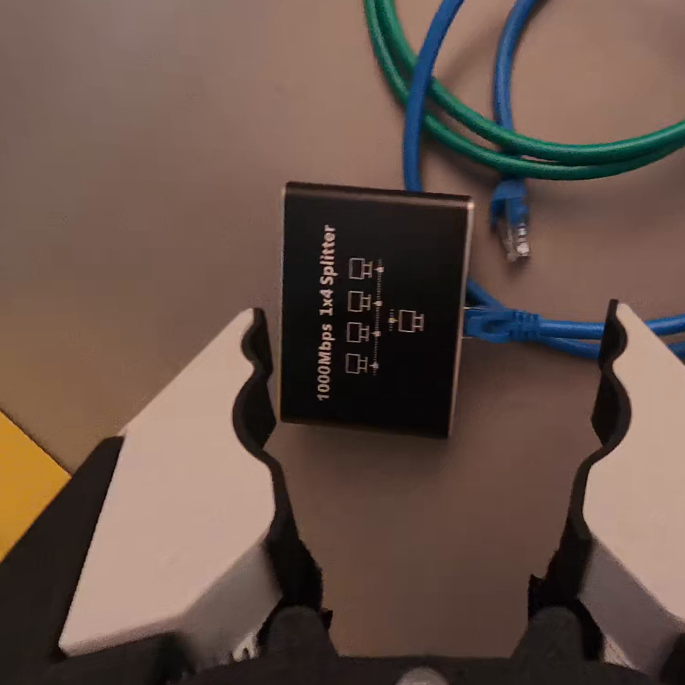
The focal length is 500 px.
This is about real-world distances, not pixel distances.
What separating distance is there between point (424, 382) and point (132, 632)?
119mm

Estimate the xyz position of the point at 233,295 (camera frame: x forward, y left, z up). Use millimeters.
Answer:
(219, 41, 19)

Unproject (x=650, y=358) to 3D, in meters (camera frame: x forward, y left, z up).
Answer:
(0.095, -0.065, -0.003)

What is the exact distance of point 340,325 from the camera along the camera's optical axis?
175 millimetres

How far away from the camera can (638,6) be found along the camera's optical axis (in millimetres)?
171

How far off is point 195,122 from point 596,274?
6.73 inches

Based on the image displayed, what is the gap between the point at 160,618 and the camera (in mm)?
66

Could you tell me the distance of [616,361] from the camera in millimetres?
95

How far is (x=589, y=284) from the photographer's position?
18.1 cm

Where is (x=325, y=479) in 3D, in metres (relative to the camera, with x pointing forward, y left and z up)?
(0.213, 0.004, -0.057)

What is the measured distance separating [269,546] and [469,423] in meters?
0.139

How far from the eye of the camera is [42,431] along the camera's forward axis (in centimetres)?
24.4

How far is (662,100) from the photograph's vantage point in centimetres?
17.0

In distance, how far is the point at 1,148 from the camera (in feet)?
0.790

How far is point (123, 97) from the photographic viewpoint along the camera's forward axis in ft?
0.741
